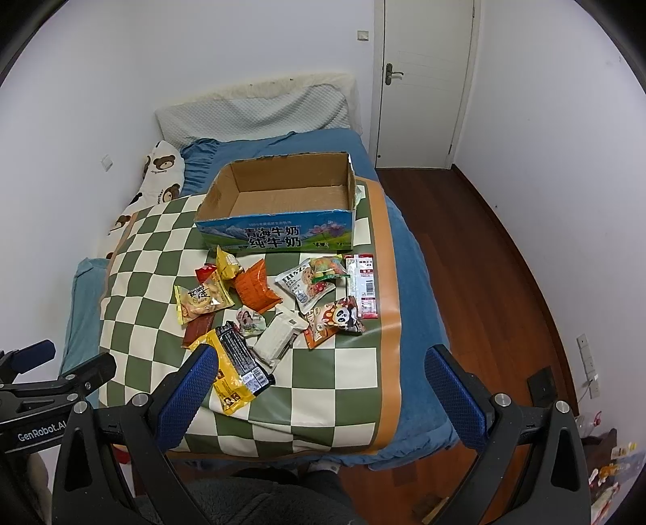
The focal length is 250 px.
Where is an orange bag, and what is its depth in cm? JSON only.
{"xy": [250, 283], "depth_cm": 46.7}
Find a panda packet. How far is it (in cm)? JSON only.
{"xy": [342, 314], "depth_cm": 43.5}
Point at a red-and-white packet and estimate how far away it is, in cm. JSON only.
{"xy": [359, 267], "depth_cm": 49.8}
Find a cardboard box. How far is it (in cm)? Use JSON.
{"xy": [288, 203], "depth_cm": 63.9}
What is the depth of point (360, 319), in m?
0.448
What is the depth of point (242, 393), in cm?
39.8
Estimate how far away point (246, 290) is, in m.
0.467
